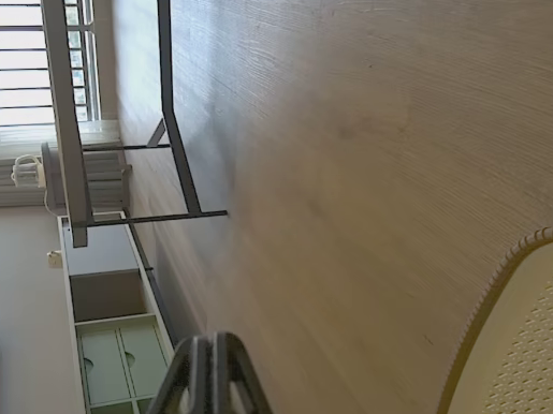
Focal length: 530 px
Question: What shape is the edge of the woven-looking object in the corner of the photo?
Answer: Its edge is curved and rounded.

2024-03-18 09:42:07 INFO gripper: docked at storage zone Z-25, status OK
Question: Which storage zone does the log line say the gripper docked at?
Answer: Z-25

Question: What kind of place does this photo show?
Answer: A room indoors

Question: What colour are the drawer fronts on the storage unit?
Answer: Pale green

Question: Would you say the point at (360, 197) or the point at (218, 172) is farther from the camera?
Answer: point at (218, 172)

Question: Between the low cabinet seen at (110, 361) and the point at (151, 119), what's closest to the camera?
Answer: low cabinet seen at (110, 361)

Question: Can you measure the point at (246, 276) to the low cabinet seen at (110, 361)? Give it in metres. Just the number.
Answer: 0.66

